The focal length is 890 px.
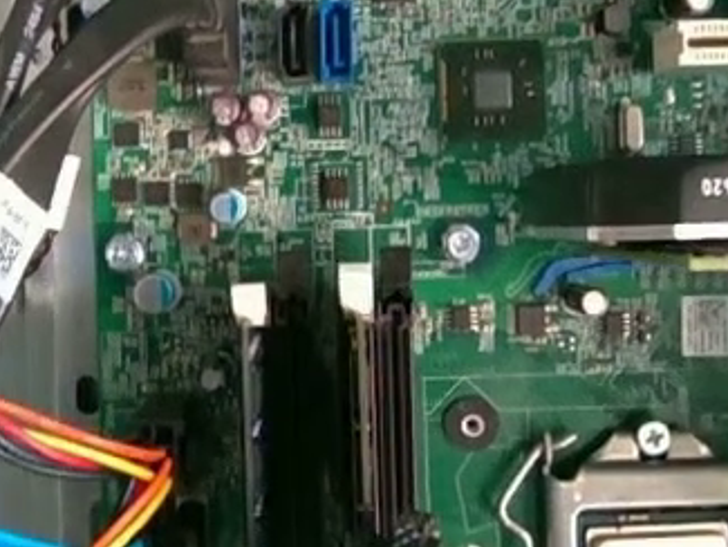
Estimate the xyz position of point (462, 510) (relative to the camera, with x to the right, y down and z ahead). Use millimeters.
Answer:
(20, 49, 195)

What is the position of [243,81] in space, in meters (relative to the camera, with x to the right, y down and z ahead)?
(-0.025, -0.040, 0.182)

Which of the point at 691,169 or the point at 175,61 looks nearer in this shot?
the point at 691,169

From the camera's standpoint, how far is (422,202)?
0.19m

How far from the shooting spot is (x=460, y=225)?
0.19 meters

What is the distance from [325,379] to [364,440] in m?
0.01

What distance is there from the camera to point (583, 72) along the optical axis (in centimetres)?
18.7

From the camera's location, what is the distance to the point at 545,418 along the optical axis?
19.4 cm

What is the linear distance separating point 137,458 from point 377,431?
4.8 centimetres

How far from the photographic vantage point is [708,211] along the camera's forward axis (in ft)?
0.40

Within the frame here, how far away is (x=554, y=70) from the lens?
187 mm

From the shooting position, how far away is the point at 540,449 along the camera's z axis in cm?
19.2

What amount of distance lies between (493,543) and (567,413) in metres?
0.03

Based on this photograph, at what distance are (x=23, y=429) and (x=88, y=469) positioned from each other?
14 millimetres

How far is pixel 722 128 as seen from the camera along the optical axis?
0.624 feet

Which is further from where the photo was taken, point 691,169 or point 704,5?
point 704,5
